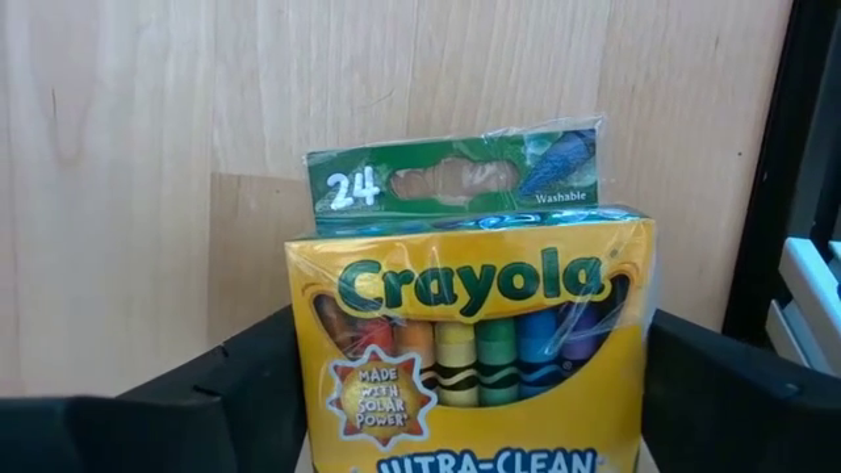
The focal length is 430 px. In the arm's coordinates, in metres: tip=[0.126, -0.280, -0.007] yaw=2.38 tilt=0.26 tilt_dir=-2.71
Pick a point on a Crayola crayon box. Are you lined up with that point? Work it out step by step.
Crayola crayon box: at (476, 334)
Spot straight below the gripper: (463, 314)
Error right in the image ≈ -0.003 m
Error up in the image ≈ 0.005 m (measured parallel to the ground, though from here the point appears below the landing spot)
Image right, in the arm's axes = (cos(yaw), sin(yaw)) = (cos(2.38), sin(2.38)) = (-0.724, 0.690)
Image up, in the arm's axes = (-sin(yaw), cos(yaw)) = (-0.690, -0.724)
Move = error right × image right + error up × image up = -0.003 × (-0.724, 0.690) + 0.005 × (-0.690, -0.724) = (-0.001, -0.006) m
New position = tip + move = (0.126, -0.280) + (-0.001, -0.006) = (0.125, -0.286) m
Length of the move = √((-0.001)² + (-0.006)²) = 0.006 m
Lined up (within 0.02 m)? 0.006 < 0.02, so yes
